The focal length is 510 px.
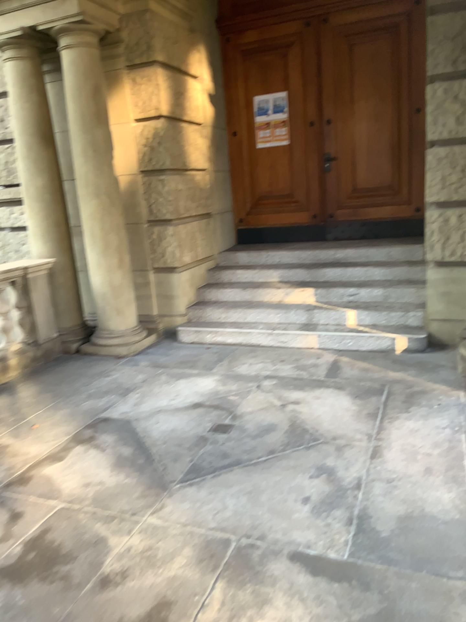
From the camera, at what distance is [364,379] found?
4051 mm

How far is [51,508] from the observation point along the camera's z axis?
8.75 feet

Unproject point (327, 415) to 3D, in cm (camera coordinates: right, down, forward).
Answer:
(65, 76, 348)

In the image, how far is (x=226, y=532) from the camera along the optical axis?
7.79ft

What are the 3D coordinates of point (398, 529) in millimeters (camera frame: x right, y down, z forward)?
(744, 1010, 2295)

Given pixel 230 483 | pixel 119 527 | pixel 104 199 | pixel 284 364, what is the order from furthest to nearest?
pixel 104 199 > pixel 284 364 > pixel 230 483 > pixel 119 527

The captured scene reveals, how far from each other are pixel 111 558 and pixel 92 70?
4.24 m

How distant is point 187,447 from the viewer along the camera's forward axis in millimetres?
3193

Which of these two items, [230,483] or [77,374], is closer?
[230,483]

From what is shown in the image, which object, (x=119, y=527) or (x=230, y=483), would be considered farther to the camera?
(x=230, y=483)

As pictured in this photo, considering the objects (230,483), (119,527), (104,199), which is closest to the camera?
(119,527)

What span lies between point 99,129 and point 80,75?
484mm

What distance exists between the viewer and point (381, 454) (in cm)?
294

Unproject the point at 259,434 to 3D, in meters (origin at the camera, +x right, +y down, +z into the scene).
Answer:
(0.18, 0.84, 3.29)

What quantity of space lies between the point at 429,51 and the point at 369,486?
353 cm

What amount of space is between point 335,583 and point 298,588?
5.7 inches

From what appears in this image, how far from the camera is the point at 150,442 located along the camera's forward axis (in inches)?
130

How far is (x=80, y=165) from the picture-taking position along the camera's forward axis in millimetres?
4871

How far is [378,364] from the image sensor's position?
431cm

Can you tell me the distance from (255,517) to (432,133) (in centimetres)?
338

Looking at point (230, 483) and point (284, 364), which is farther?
point (284, 364)

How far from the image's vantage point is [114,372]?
465cm

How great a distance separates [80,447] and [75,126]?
3.00 meters
